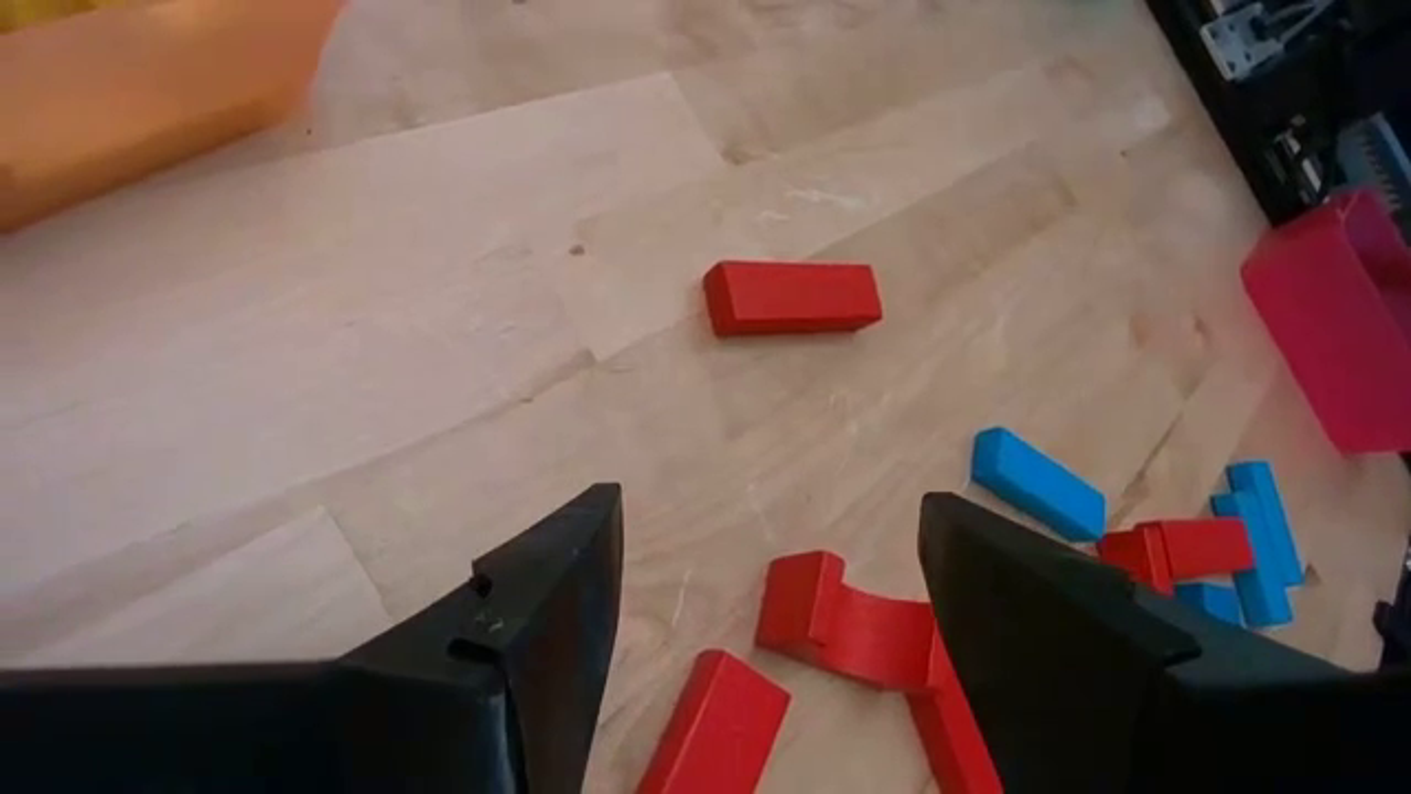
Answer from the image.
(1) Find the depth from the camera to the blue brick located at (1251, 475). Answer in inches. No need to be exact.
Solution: 17 in
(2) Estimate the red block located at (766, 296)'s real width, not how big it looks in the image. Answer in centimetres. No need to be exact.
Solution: 3 cm
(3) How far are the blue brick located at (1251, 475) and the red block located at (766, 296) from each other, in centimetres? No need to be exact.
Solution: 36 cm
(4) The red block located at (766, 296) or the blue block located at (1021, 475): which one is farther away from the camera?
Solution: The blue block
